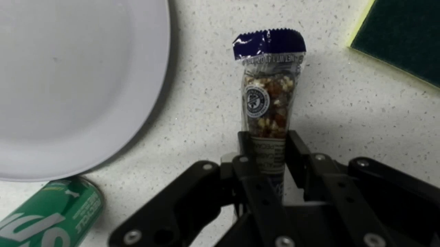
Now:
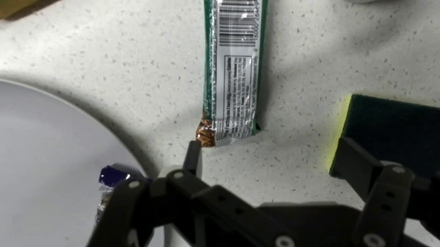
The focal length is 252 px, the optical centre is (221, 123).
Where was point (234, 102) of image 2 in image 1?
out of view
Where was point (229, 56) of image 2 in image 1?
out of view
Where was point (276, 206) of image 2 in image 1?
on the gripper
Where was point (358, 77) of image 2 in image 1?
out of view
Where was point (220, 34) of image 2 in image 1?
out of view
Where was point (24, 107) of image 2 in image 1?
out of view
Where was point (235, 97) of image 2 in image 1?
out of view
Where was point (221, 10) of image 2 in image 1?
out of view
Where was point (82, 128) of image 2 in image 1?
out of view
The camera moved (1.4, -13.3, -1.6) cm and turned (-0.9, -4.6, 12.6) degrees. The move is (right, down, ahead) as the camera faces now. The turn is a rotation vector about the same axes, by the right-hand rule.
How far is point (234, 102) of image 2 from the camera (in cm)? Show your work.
In image 1: out of view, so can't triangulate
Depth ≈ 19.5 cm
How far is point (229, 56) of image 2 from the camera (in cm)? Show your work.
In image 1: out of view, so can't triangulate
Depth ≈ 18.2 cm
